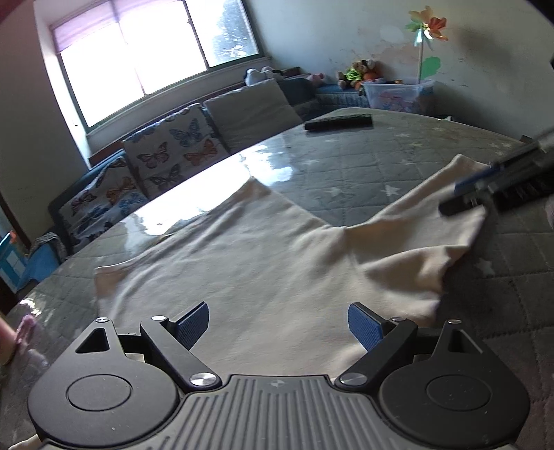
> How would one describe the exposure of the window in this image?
Very bright and overexposed.
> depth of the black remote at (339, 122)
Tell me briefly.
0.53m.
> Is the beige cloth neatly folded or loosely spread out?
The beige cloth is loosely spread out, with part of it bunched up.
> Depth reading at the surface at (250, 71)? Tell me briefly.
I'd say 1.74m.
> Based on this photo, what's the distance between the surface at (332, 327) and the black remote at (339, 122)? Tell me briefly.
Close to 0.50m.
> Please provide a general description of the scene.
A light beige cloth or garment lies across a grey, star-patterned surface, with black gripper parts visible at the edges of the view. Behind it are cushions with a butterfly pattern, a plain grey cushion, a dark remote-like object and a clear container near some toys. A bright window is set in the wall in the background.
